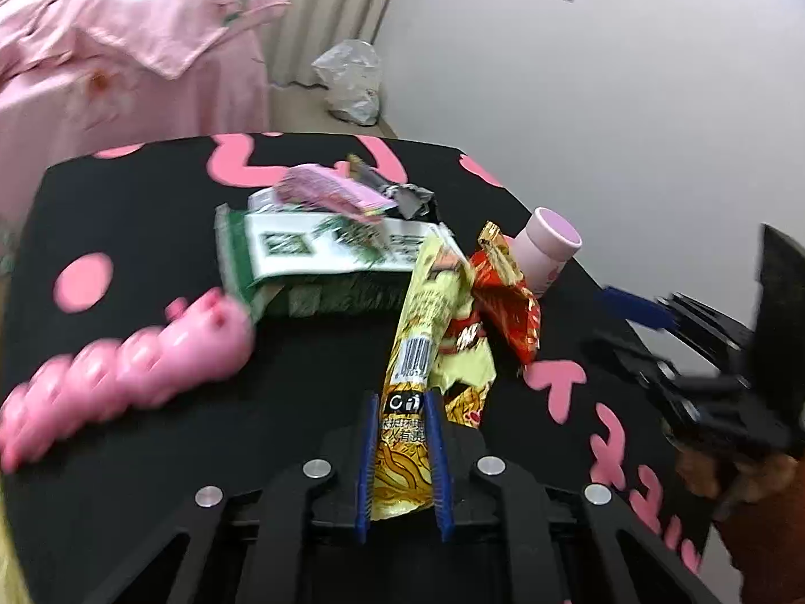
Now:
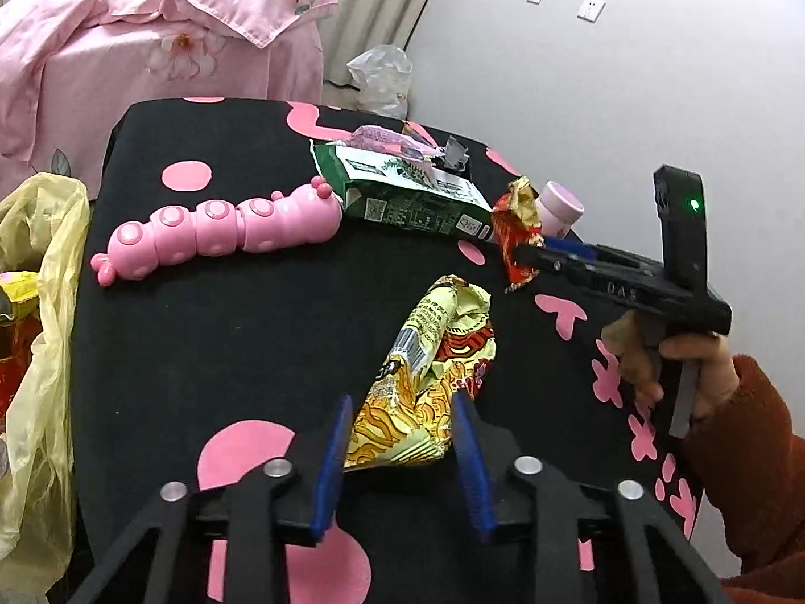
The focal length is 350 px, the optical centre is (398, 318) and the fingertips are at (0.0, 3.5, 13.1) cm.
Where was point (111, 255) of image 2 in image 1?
[8, 435]
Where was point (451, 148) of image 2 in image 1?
[403, 197]
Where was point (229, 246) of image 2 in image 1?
[119, 409]
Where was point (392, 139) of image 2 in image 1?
[327, 189]
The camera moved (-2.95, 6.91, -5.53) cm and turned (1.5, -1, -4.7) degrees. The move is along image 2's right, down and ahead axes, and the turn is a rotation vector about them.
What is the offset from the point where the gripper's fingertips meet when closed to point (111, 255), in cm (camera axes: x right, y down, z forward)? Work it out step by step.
Match in image 1: (8, 435)
Lens distortion: too large to triangulate
Depth by eye ≈ 12.4 cm
Right of the camera ≈ -13.8 cm
Down from the camera ≈ -3.0 cm
Offset = (right, down, depth) − fingertips = (-13.8, -3.0, 12.4) − (0.0, 3.5, 13.1) = (-13.8, -6.5, -0.7) cm
Is that point where the fingertips would close? no
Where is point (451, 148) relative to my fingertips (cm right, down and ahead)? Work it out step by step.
Match in image 1: (403, 197)
Lens distortion: too large to triangulate
Depth by eye ≈ 25.1 cm
Right of the camera ≈ 4.2 cm
Down from the camera ≈ -13.4 cm
Offset = (right, down, depth) − fingertips = (4.2, -13.4, 25.1) − (0.0, 3.5, 13.1) = (4.2, -16.9, 12.0) cm
Is that point where the fingertips would close? no
